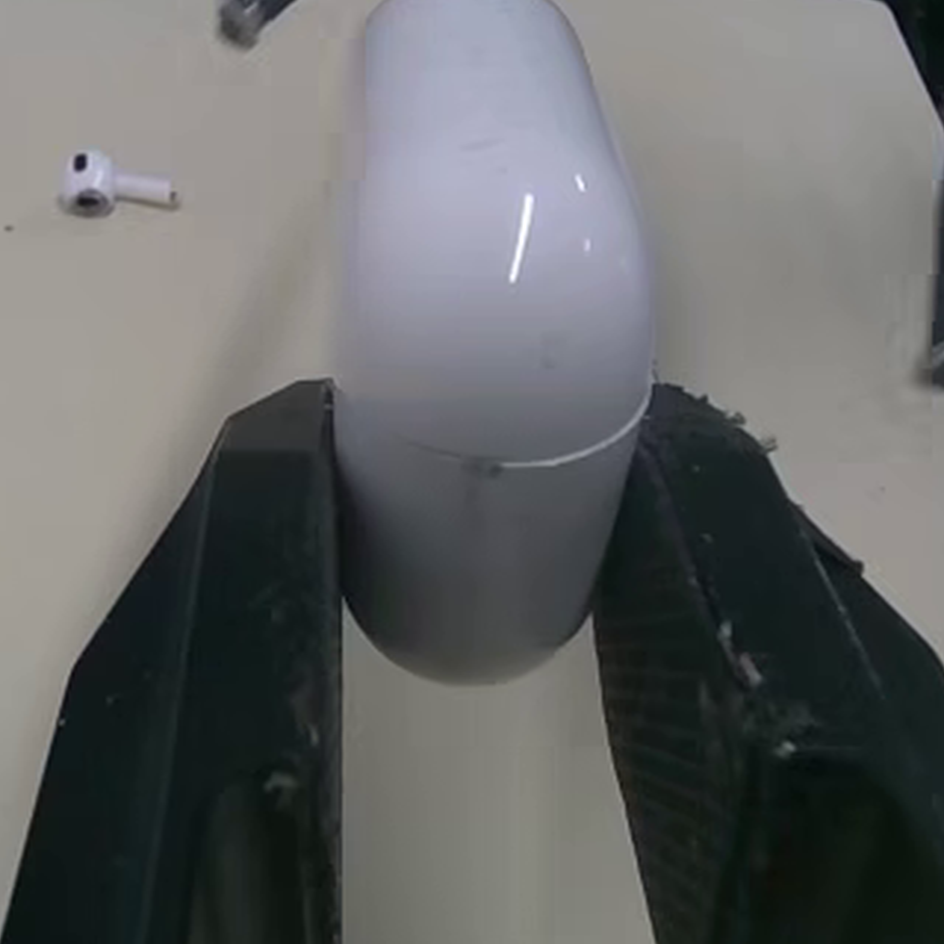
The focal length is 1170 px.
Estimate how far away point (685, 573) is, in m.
0.066
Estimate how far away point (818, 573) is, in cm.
6.6
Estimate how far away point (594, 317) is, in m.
0.068
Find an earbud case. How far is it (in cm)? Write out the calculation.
Location: (485, 293)
Opposite edges: (334, 328), (653, 328)
Apparent size = 653 - 334 = 319 px
Real size ≈ 2.0 cm
Distance = focal length * real size / apparent size = 1170 * 2.0 / 319 = 7.3 cm
